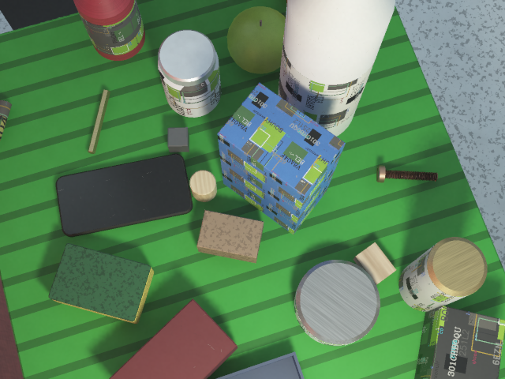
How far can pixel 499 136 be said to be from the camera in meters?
1.649

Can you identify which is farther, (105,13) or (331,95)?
(105,13)

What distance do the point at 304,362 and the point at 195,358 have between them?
0.122 meters

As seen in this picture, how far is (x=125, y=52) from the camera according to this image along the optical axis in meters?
0.814

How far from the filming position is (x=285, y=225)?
2.504 ft

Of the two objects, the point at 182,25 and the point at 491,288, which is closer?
the point at 491,288

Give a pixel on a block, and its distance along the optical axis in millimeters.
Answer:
[375, 263], 752 millimeters

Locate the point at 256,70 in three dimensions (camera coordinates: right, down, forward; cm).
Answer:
(0.5, -13.0, 79.2)

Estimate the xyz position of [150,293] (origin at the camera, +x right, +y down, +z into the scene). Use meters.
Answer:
(-0.107, 0.109, 0.760)

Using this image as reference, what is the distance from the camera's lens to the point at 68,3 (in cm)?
133.5

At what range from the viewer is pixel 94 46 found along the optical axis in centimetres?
82.3

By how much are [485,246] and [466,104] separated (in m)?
0.962

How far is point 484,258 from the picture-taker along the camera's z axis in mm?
638

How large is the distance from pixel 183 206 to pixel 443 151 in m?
0.294

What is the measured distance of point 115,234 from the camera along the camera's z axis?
0.776 metres

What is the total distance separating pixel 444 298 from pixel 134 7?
429 mm

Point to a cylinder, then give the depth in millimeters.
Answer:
(203, 185), 759 millimeters

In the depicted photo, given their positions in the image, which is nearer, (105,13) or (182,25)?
(105,13)

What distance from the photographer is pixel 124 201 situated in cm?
77.8
